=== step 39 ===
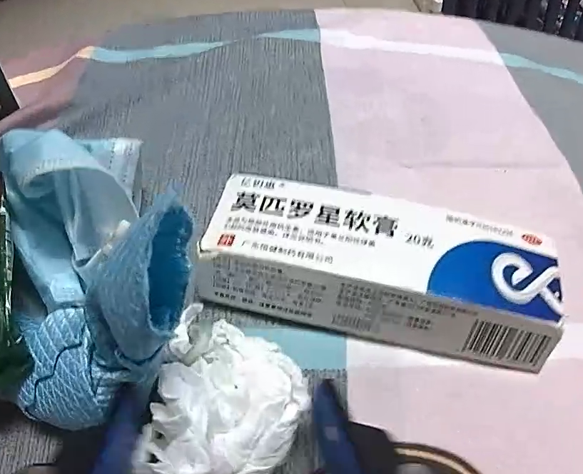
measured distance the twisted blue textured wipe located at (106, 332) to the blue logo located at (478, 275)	12.0 cm
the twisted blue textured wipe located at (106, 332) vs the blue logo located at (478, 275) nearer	the twisted blue textured wipe
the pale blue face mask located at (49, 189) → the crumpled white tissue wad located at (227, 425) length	10.0 cm
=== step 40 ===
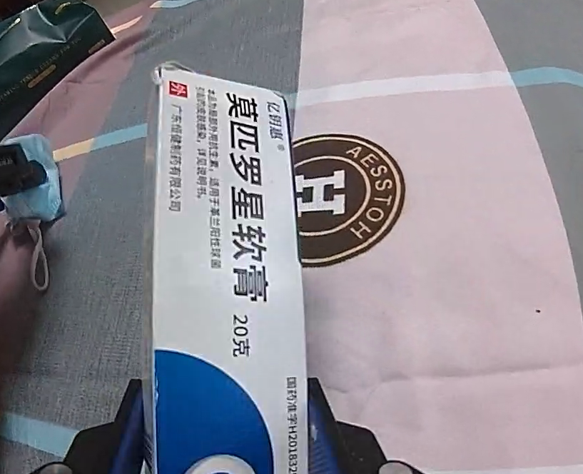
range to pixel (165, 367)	9.5 cm
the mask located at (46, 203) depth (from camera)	23.4 cm
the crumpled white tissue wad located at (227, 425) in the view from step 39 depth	11.2 cm
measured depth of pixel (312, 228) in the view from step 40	20.5 cm
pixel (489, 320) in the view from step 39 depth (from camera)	13.7 cm
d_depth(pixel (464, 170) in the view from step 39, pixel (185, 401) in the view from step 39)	9.2 cm
